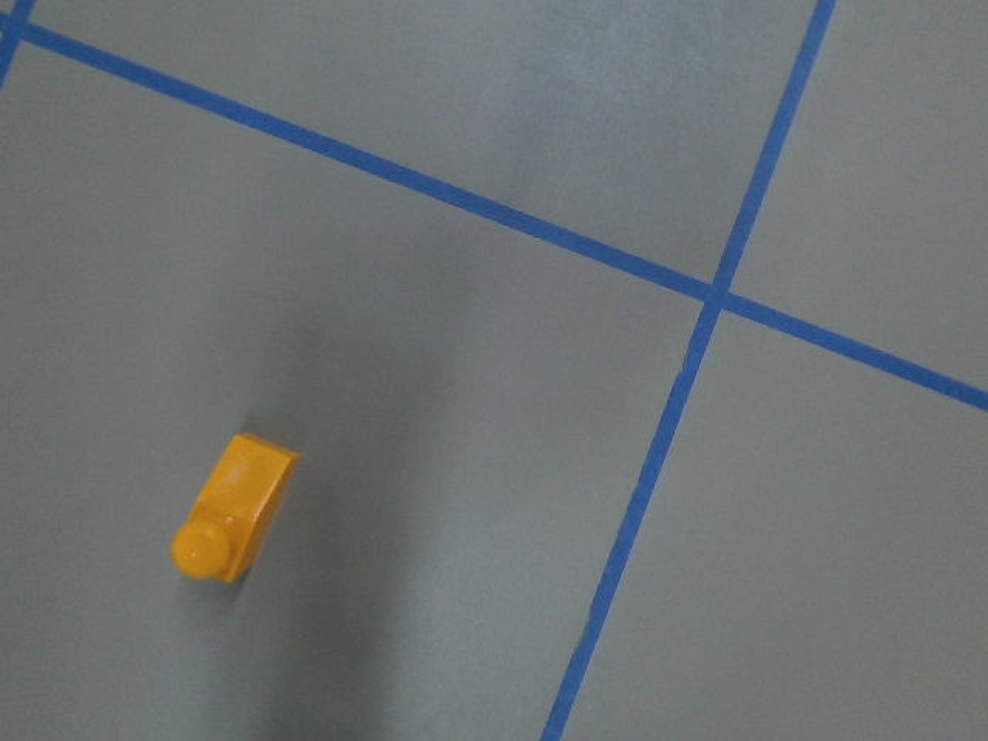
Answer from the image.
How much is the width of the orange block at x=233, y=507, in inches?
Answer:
1.5 in.
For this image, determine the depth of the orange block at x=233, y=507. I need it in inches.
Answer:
14.0 in.
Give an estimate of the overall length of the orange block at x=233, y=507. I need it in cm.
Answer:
7.1 cm.
